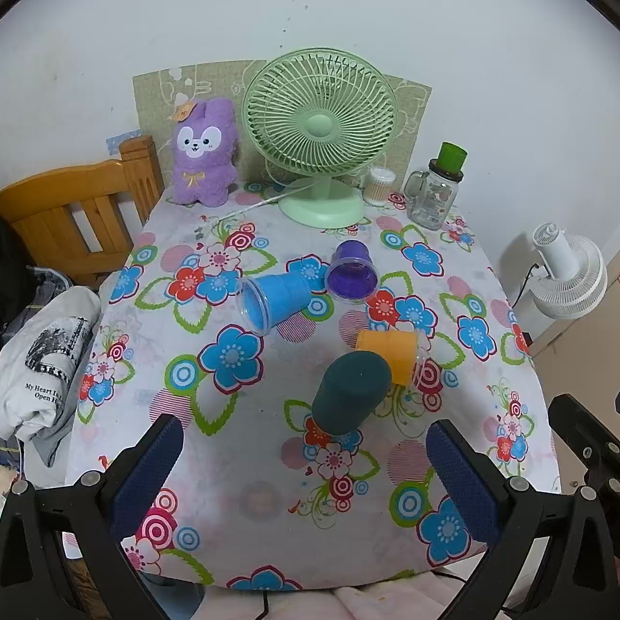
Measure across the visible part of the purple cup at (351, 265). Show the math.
Physical size ≈ 9.1 cm
Edges: (351, 240), (351, 300)
Size in pixels = 300 - 240 = 60 px
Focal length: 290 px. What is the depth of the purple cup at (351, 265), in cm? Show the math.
Distance from the camera = focal length × physical size / size in pixels = 290 × 9.1 / 60 = 44.0 cm
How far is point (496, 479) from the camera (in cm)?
6.4
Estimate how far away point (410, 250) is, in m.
0.52
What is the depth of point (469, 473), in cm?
7.2
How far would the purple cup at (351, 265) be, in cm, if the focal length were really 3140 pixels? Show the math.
Distance from the camera = focal length × physical size / size in pixels = 3140 × 9.1 / 60 = 476.2 cm
